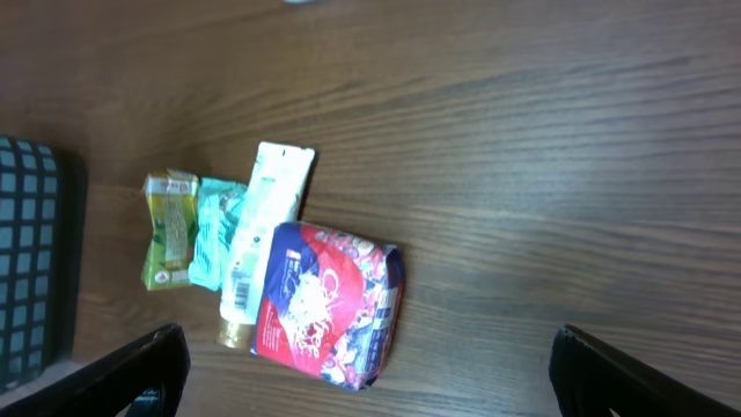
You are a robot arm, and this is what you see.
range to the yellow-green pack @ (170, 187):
41.8cm
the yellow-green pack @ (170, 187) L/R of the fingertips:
left
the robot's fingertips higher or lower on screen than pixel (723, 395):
higher
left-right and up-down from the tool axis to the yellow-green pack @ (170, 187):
left by 22.2cm, then down by 8.2cm
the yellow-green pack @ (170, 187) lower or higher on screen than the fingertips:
higher
